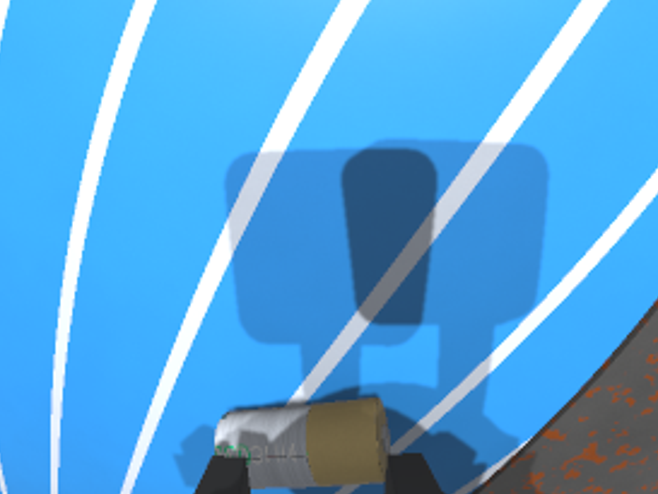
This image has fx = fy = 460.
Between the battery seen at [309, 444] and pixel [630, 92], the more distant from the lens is the battery seen at [309, 444].
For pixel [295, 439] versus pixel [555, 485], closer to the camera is pixel [295, 439].
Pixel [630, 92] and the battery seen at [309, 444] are 121 mm apart.
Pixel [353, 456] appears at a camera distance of 117 mm.
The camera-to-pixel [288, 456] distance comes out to 121 mm.
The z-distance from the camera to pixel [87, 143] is 104 mm.
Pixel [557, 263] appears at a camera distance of 108 mm.
